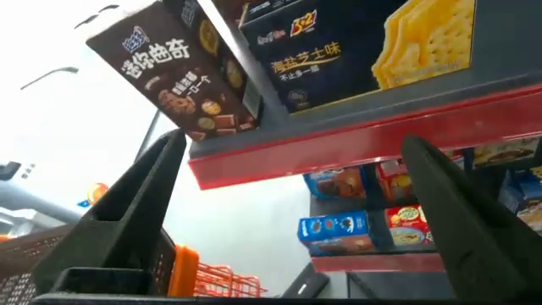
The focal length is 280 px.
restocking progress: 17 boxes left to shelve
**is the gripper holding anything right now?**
no, nothing

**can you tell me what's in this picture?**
a black gripper is open in front of store-style shelves with red edges, stocked with boxes of packaged snacks.

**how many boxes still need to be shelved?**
there are 17 boxes left to shelve.

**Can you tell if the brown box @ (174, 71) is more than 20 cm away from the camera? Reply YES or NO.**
NO

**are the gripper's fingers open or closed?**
the fingers are spread wide open.

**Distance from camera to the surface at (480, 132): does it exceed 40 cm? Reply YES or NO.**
NO

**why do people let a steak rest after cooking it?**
so it keeps its juices

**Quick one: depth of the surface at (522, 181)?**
34.1 cm

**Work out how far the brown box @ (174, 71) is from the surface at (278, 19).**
7.2 cm

